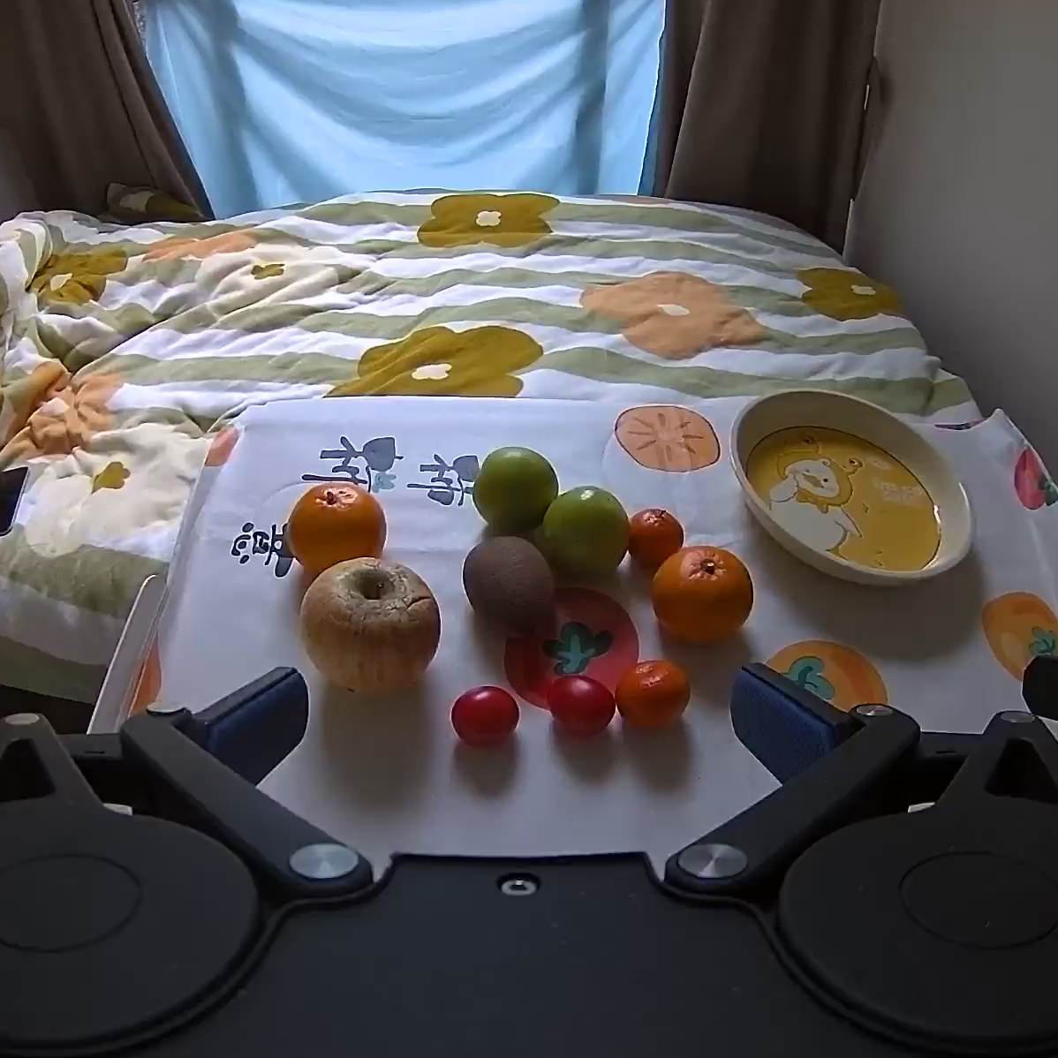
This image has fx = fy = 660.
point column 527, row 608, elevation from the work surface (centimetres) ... 2.5
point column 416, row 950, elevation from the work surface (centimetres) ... 25.5
